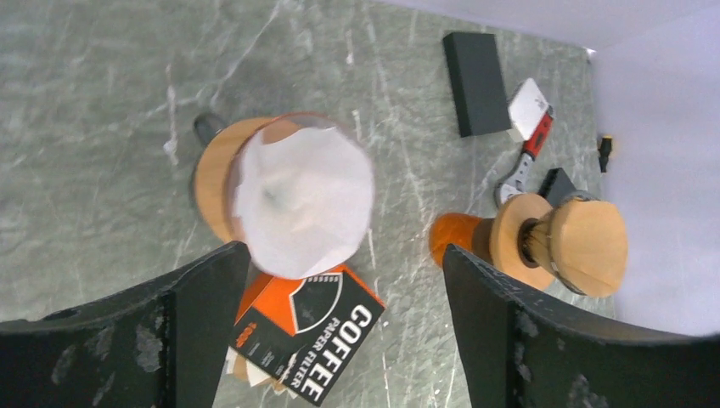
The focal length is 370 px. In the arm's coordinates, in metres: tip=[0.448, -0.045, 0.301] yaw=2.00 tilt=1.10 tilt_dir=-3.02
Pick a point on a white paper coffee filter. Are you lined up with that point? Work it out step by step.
White paper coffee filter: at (306, 189)
Going straight down, the gripper lands at: (268, 249)
Offset right in the picture ≈ 0.023 m
Offset up in the picture ≈ 0.041 m
Picture right, in the arm's axes = (cos(yaw), sin(yaw)) = (cos(2.00), sin(2.00)) = (-0.416, 0.909)
Picture up, in the arm's axes = (-sin(yaw), cos(yaw)) = (-0.909, -0.416)
Move = offset right × picture right + offset up × picture up = 0.023 × (-0.416, 0.909) + 0.041 × (-0.909, -0.416) = (-0.047, 0.004) m
Goal = tip + move = (0.448, -0.045) + (-0.047, 0.004) = (0.401, -0.041) m
Distance to move = √((-0.047)² + 0.004²) = 0.047 m
Lined up (within 0.02 m)? 0.047 ≥ 0.02, so no
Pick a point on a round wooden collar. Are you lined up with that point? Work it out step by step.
Round wooden collar: at (221, 150)
Going straight down, the gripper lands at: (268, 249)
Offset right in the picture ≈ -0.022 m
Offset up in the picture ≈ 0.079 m
Picture right, in the arm's axes = (cos(yaw), sin(yaw)) = (cos(2.00), sin(2.00)) = (-0.416, 0.909)
Picture up, in the arm's axes = (-sin(yaw), cos(yaw)) = (-0.909, -0.416)
Move = offset right × picture right + offset up × picture up = -0.022 × (-0.416, 0.909) + 0.079 × (-0.909, -0.416) = (-0.063, -0.053) m
Goal = tip + move = (0.448, -0.045) + (-0.063, -0.053) = (0.385, -0.098) m
Distance to move = √((-0.063)² + (-0.053)²) = 0.082 m
Lined up (within 0.02 m)? 0.082 ≥ 0.02, so no
